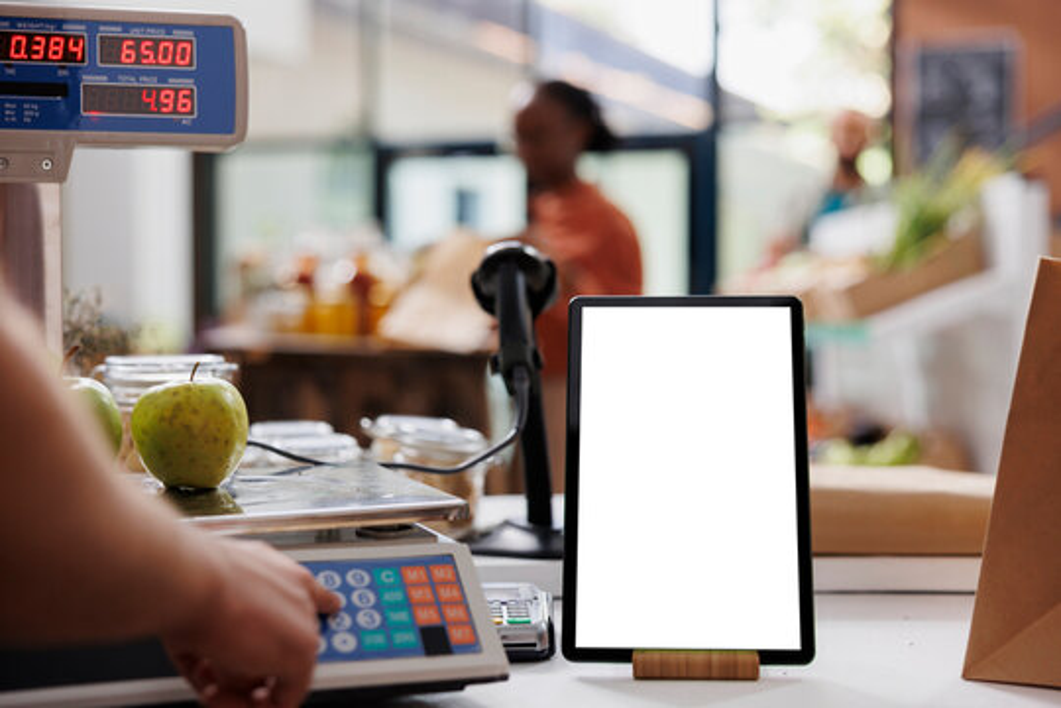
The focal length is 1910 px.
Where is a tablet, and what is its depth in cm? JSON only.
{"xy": [688, 478], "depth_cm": 131.8}
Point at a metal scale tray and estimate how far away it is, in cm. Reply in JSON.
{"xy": [313, 500], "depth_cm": 124.4}
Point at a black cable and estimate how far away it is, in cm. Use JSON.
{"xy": [466, 465], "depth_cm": 151.6}
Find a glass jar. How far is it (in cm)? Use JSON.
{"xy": [150, 376], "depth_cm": 147.7}
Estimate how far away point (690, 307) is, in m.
1.34
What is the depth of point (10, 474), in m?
0.93
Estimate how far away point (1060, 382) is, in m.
1.28
